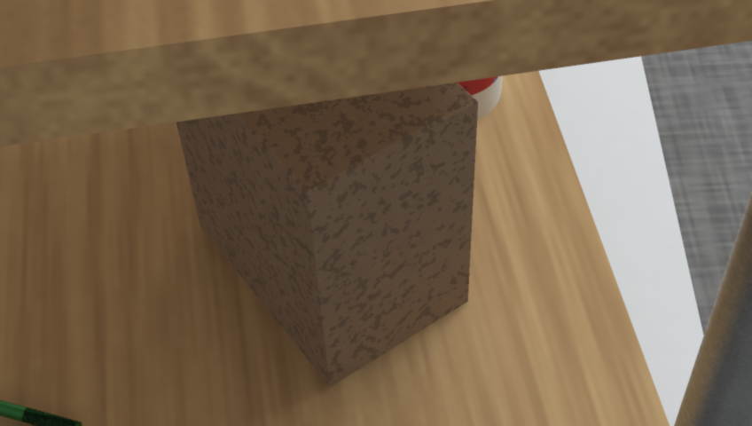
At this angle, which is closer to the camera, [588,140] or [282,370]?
[282,370]

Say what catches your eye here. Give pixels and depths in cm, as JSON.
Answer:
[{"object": "box", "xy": [343, 214], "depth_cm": 32.6}]

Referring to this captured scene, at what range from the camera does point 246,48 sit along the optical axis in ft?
0.647

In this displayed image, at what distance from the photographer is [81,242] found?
0.427 m

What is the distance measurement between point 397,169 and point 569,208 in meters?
0.121

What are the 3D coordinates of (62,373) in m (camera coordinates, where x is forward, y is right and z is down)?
(0.392, -0.104, 0.053)

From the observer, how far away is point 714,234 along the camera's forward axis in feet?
1.457

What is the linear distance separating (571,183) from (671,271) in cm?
4.8

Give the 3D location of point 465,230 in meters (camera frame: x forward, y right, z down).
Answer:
(0.372, 0.028, 0.005)

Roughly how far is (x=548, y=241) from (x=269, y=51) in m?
0.239

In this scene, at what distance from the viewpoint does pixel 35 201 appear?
0.440 meters

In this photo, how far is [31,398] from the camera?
0.386 m

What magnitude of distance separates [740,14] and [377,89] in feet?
0.216

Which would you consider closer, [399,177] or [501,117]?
[399,177]

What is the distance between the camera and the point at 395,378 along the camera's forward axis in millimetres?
387

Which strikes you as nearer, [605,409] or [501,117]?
[605,409]

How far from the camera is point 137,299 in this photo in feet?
1.346

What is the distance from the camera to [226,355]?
395 mm
